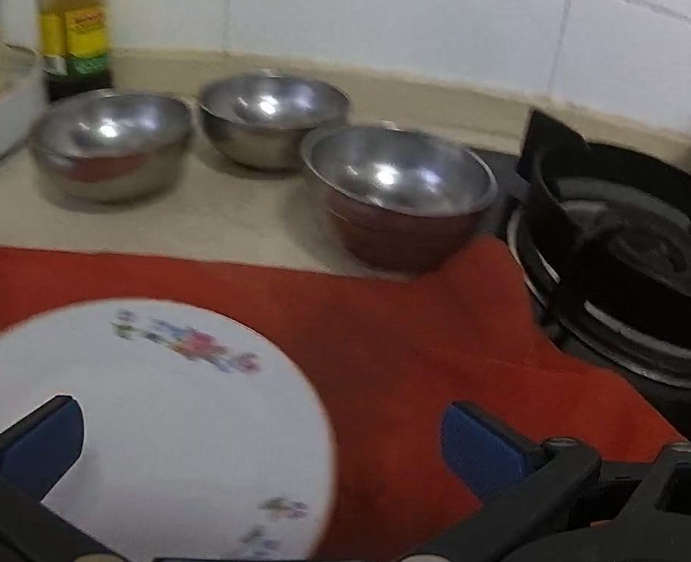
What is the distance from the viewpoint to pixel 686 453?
81 mm

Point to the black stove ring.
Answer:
(653,234)

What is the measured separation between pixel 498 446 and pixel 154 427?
0.148m

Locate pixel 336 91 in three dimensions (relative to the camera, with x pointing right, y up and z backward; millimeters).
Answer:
(-4, 141, -401)

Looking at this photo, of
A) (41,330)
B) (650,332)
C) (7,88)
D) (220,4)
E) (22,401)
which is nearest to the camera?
(22,401)

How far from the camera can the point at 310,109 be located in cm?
40.5

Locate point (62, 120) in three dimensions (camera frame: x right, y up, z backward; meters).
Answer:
(-0.194, 0.113, -0.339)

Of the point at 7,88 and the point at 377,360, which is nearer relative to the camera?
the point at 377,360

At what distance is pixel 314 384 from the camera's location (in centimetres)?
24.0

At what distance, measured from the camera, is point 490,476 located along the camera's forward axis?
0.354 ft

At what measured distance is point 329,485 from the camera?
192 mm

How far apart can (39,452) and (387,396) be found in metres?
0.163

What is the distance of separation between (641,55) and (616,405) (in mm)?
404

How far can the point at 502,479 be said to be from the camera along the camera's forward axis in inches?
4.04

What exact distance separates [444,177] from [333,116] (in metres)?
0.103

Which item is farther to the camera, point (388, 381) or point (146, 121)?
point (146, 121)

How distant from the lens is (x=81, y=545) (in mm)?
56

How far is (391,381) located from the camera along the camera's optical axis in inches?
9.68
